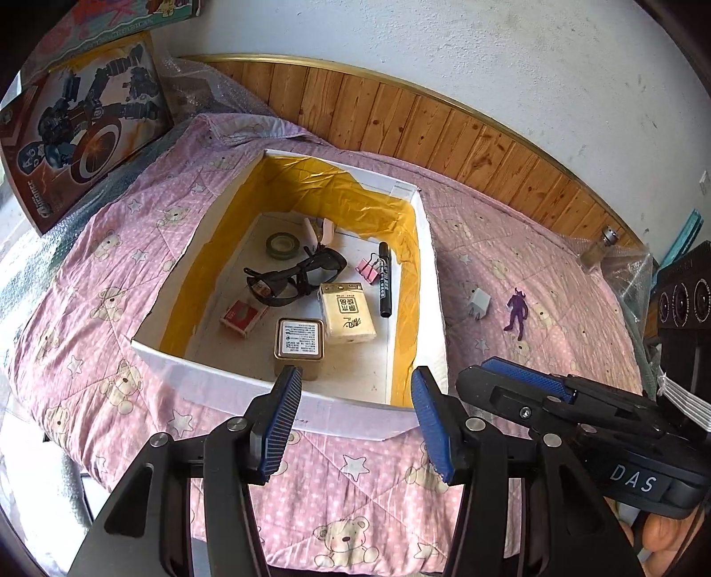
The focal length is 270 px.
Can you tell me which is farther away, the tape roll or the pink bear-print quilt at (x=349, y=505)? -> the tape roll
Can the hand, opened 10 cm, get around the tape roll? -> yes
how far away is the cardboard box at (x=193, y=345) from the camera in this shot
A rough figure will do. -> approximately 25 cm
